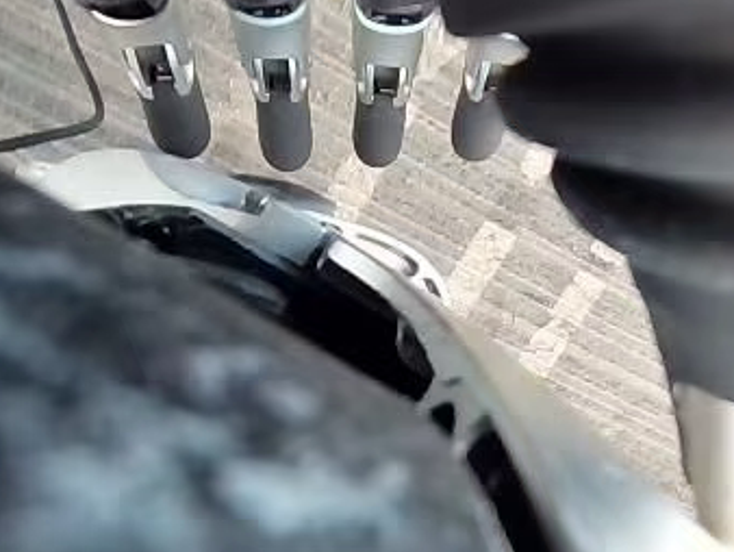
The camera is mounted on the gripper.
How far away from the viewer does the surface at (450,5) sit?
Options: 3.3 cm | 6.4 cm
6.4 cm
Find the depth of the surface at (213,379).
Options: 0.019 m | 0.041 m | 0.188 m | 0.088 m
0.041 m
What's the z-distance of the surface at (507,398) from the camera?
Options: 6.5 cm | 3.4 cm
6.5 cm
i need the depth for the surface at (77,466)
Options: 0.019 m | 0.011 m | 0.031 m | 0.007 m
0.031 m
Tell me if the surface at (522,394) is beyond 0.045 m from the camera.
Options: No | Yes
Yes
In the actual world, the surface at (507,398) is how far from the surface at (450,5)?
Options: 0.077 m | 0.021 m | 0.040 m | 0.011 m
0.040 m
